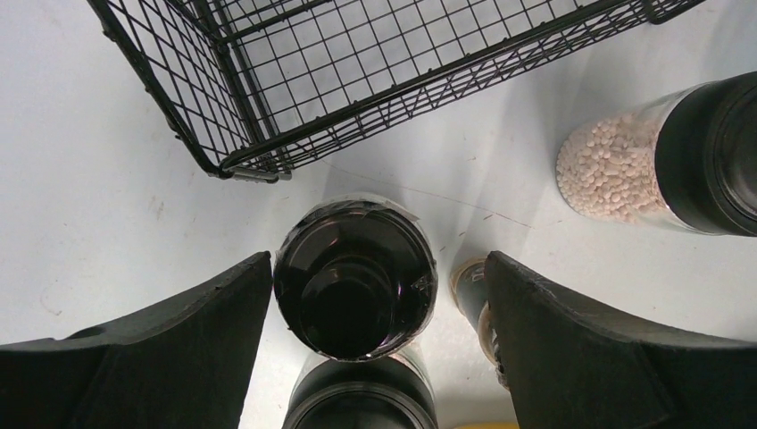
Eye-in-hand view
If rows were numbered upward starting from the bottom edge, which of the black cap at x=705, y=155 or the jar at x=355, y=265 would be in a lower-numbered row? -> The jar.
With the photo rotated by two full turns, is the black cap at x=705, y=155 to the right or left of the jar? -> Right.
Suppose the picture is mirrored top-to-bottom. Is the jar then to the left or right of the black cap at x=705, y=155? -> Left.
